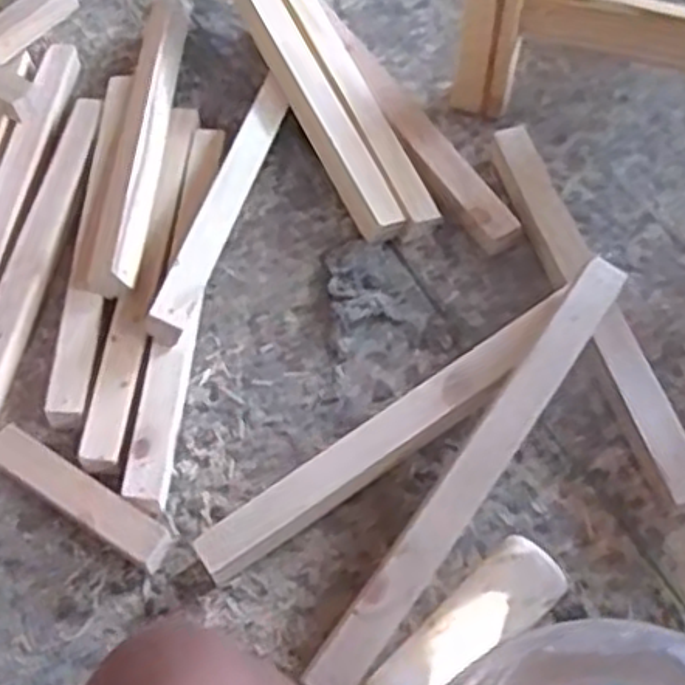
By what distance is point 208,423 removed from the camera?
2.915 ft

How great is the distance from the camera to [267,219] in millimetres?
1013

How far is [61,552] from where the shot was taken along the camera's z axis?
0.815m

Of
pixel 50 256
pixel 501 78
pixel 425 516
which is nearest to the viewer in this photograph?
pixel 425 516

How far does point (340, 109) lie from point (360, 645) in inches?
23.30

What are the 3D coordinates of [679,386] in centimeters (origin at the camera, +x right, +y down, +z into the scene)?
(30.8, 4.1, 91.1)

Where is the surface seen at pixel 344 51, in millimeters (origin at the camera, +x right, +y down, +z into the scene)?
(1, -330, 1079)

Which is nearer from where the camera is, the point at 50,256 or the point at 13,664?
the point at 13,664

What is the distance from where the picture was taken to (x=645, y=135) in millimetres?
1078

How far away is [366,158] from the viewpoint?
103.2 cm

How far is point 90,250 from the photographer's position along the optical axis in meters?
0.941

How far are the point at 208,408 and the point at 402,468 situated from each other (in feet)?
0.625

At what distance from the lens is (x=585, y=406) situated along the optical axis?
0.900 m

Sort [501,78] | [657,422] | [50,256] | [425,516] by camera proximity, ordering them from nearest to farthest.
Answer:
[425,516], [657,422], [50,256], [501,78]

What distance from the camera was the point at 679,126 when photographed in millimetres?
1084

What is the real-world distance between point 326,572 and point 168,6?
2.329 ft

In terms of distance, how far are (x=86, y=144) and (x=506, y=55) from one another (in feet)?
1.514

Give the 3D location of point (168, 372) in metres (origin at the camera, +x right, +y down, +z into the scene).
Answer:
(-0.163, 0.028, 0.873)

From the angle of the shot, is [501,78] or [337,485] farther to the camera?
[501,78]

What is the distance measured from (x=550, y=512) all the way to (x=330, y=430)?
8.08 inches

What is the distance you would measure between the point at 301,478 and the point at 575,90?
581 millimetres

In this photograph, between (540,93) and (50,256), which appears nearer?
(50,256)

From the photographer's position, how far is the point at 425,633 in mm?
749
